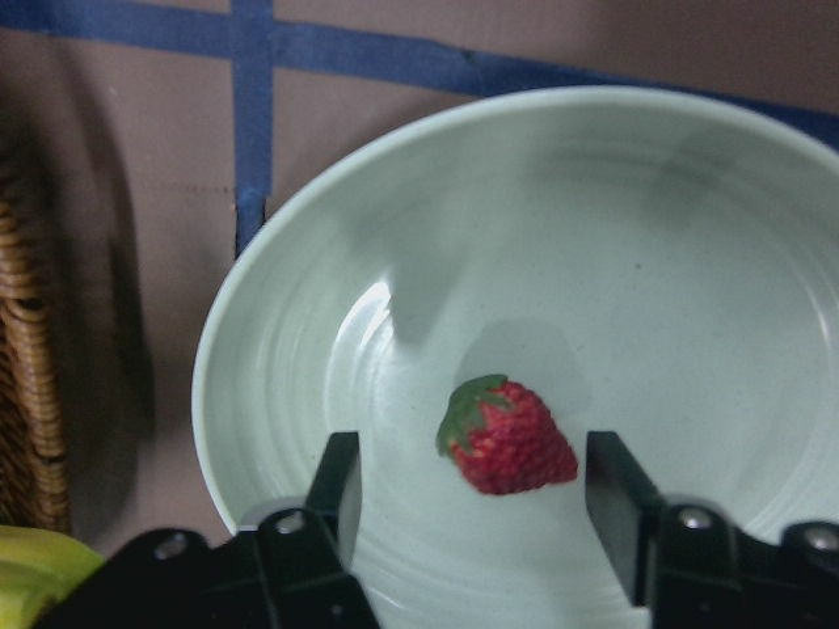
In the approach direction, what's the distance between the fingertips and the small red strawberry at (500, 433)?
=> 11 mm
